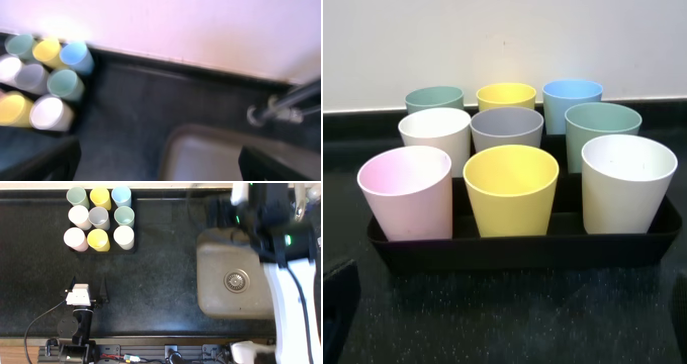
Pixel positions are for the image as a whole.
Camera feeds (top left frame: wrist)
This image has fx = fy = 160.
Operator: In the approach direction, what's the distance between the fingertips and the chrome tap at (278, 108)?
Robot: Approx. 222 millimeters.
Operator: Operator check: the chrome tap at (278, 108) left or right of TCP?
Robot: Right.
